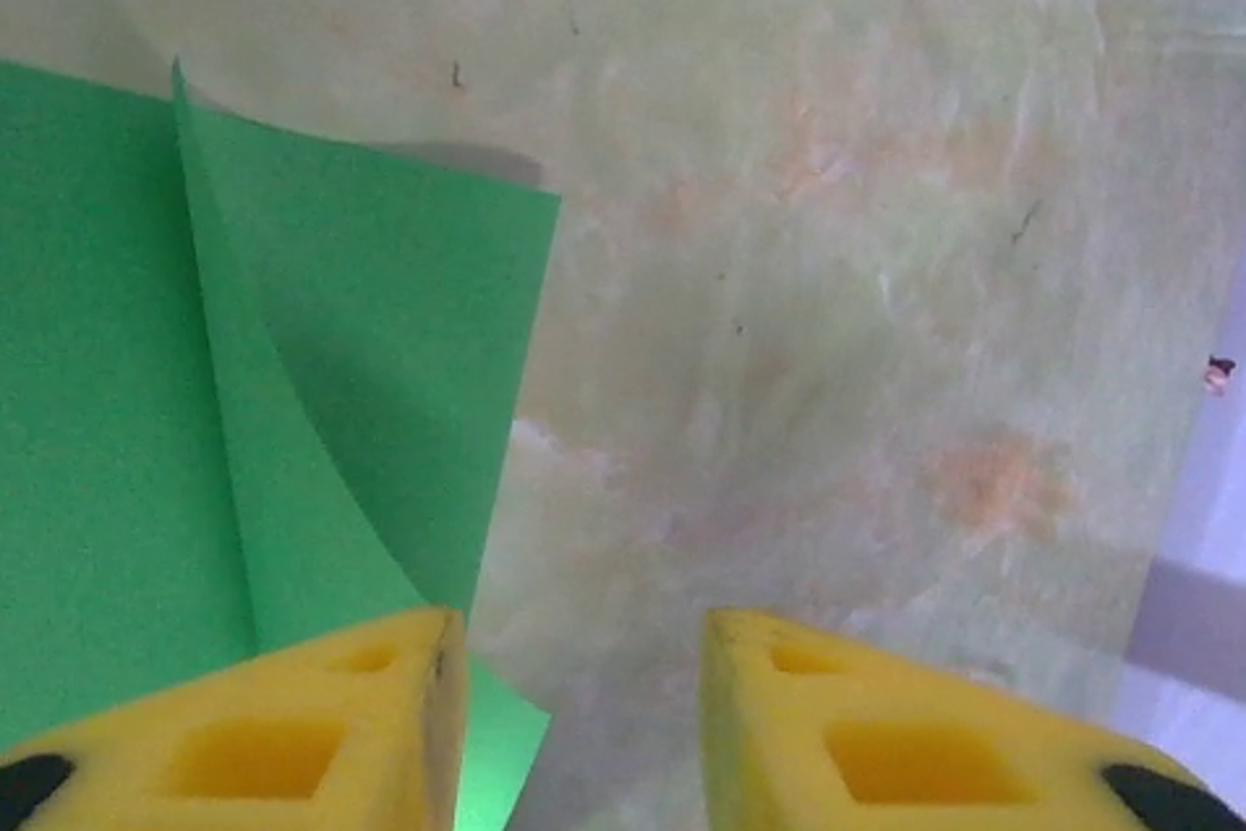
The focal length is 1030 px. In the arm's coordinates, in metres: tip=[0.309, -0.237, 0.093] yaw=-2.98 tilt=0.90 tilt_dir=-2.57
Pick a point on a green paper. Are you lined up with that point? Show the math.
Green paper: at (74, 435)
Spot straight below the gripper: (172, 408)
Offset right in the image ≈ -0.014 m
Offset up in the image ≈ -0.001 m
Image right, in the arm's axes = (cos(yaw), sin(yaw)) = (cos(-2.98), sin(-2.98)) = (-0.987, -0.161)
Image up, in the arm's axes = (-sin(yaw), cos(yaw)) = (0.161, -0.987)
Move = offset right · image right + offset up · image up = -0.014 · (-0.987, -0.161) + (-0.001) · (0.161, -0.987) = (0.014, 0.003) m
New position = tip + move = (0.309, -0.237) + (0.014, 0.003) = (0.323, -0.234) m
Distance to move = √(0.014² + 0.003²) = 0.014 m
Lined up (within 0.02 m)? 0.014 < 0.02, so yes
